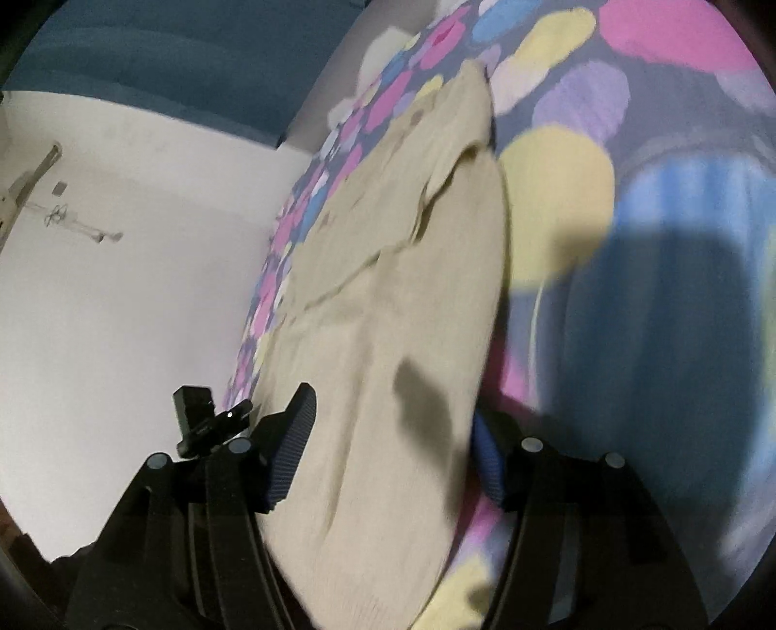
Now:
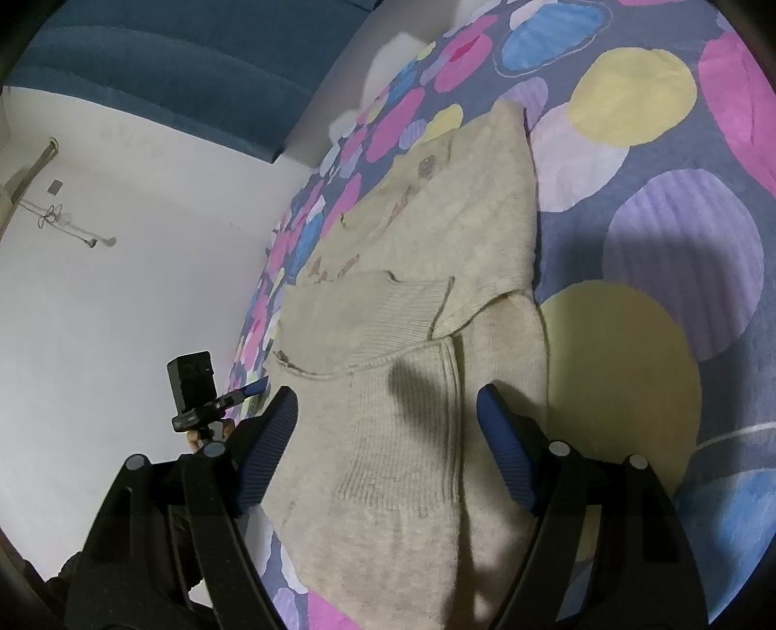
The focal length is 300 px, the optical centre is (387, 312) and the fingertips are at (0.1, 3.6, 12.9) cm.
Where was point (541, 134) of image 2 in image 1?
[496, 77]
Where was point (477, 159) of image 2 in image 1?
[452, 101]
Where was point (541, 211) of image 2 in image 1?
[495, 114]
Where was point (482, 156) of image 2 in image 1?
[454, 95]
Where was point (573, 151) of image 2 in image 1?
[515, 79]
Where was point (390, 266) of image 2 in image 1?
[391, 184]
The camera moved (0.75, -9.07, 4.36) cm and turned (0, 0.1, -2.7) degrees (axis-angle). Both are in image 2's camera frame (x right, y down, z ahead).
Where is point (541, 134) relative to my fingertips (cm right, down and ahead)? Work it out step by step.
Same point in image 1: (496, 77)
Lens distortion: too large to triangulate
Estimated depth ≈ 14.7 cm
Right of the camera ≈ 9.8 cm
Down from the camera ≈ -11.3 cm
From the fingertips = (right, down, depth) - fingertips = (9.8, -11.3, 14.7) - (0.1, 3.6, 12.9) = (9.7, -14.9, 1.8) cm
If I closed now, would that point be between the fingertips? no
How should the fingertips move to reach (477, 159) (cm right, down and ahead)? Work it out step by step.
Same point in image 1: (452, 101)
Lens distortion: too large to triangulate
Estimated depth ≈ 17.9 cm
Right of the camera ≈ 6.2 cm
Down from the camera ≈ -10.5 cm
From the fingertips = (right, down, depth) - fingertips = (6.2, -10.5, 17.9) - (0.1, 3.6, 12.9) = (6.1, -14.1, 5.0) cm
If I closed now, would that point be between the fingertips? no
